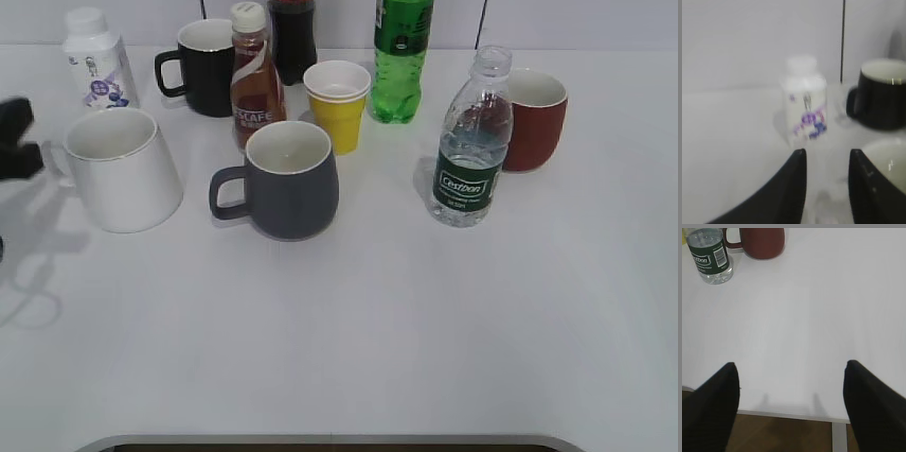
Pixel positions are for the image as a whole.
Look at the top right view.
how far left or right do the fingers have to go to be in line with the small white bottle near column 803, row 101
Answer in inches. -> 1.0 inches to the left
